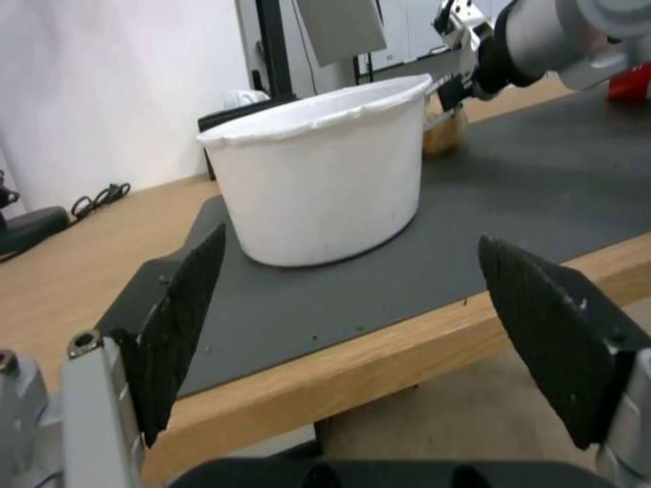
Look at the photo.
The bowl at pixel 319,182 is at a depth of twenty-four centimetres.
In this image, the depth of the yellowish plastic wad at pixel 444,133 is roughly forty-six centimetres.
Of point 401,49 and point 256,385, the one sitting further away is point 401,49.
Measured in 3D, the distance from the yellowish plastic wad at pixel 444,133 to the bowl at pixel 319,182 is twenty-nine centimetres.
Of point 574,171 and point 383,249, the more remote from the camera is point 574,171.
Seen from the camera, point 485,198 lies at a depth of thirty-two centimetres.
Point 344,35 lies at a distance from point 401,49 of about one hundred fourteen centimetres.
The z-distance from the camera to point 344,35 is one hundred eighty-three centimetres.
